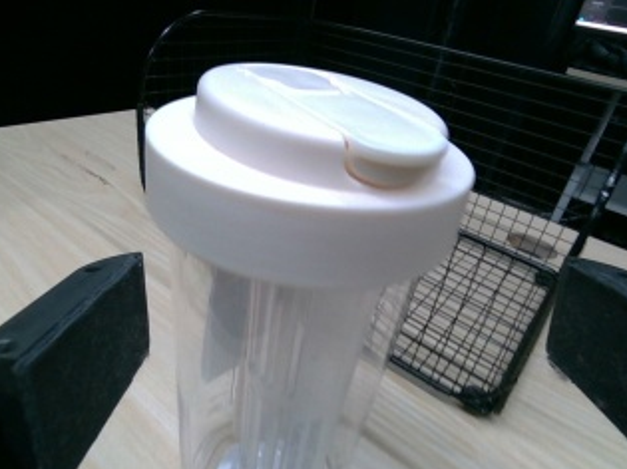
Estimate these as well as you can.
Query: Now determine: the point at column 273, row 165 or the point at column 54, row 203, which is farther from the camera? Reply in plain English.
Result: From the camera's viewpoint, the farther of the point at column 273, row 165 and the point at column 54, row 203 is the point at column 54, row 203.
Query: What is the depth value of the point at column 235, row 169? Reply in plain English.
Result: In this image, the depth of the point at column 235, row 169 is roughly 3.6 inches.
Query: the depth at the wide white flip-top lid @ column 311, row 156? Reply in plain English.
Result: The wide white flip-top lid @ column 311, row 156 appears at a camera distance of 3.5 inches.
